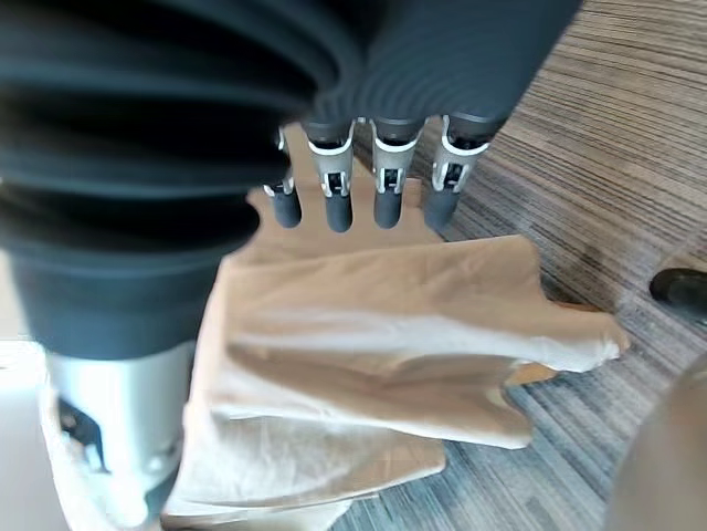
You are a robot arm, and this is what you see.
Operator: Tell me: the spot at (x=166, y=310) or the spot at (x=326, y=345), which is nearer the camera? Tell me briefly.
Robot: The spot at (x=166, y=310) sits closer.
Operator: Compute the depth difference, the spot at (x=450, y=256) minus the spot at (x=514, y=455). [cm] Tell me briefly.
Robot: Close to -30.7 cm.
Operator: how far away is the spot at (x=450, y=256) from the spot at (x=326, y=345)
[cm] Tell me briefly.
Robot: That's roughly 14.8 cm.
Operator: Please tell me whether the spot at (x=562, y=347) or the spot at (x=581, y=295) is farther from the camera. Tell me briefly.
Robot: The spot at (x=581, y=295), I'd say.
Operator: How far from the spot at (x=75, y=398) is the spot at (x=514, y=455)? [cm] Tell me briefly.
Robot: Somewhere around 74.8 cm.
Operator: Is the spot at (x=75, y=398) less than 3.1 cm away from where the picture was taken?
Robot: no
